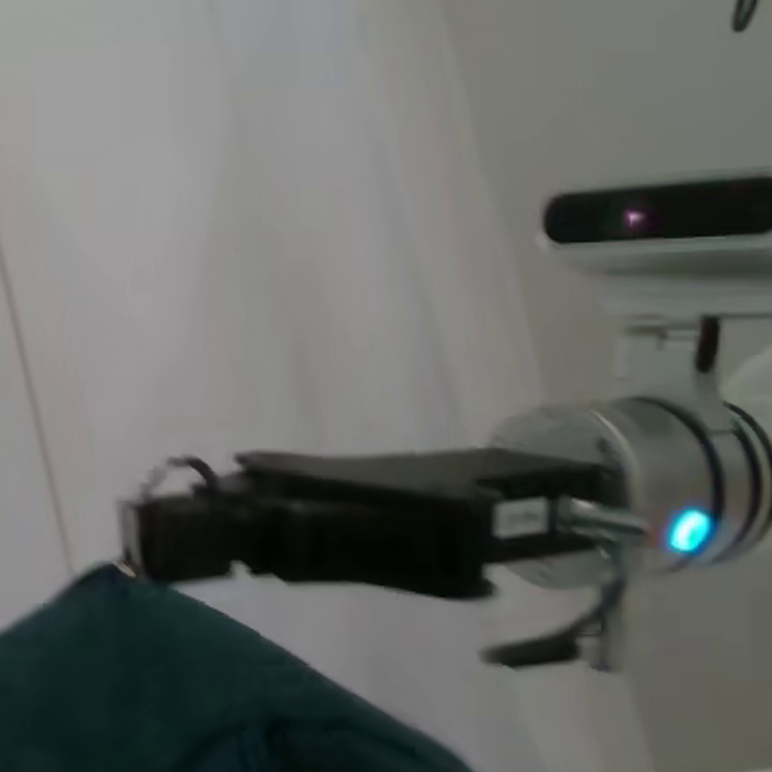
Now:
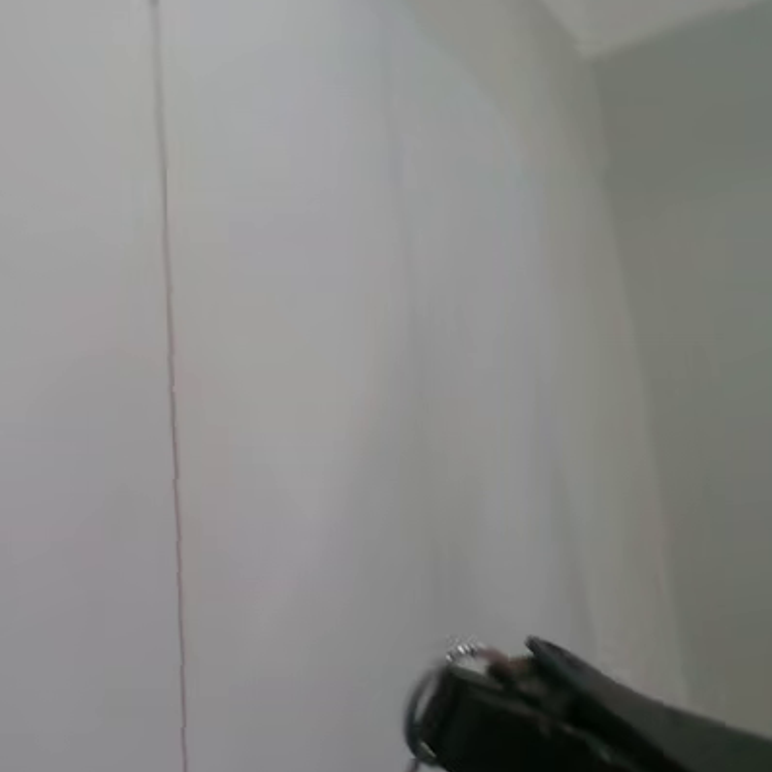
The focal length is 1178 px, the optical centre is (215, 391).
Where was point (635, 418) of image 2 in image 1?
[476, 164]
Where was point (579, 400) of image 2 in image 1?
[419, 154]
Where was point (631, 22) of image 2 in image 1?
out of view
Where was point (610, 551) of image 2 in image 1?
[466, 299]
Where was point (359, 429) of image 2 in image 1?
[202, 214]
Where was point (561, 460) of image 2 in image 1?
[409, 217]
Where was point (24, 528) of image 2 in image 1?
out of view
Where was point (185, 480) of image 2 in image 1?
[24, 291]
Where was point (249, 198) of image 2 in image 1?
out of view
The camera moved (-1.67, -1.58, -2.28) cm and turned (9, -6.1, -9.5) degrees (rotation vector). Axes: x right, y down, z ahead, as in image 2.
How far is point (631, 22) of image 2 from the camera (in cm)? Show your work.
Same point in image 1: out of view, so can't triangulate
Depth ≈ 165.3 cm
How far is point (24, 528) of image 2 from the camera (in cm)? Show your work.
Same point in image 1: out of view, so can't triangulate
Depth ≈ 61.3 cm
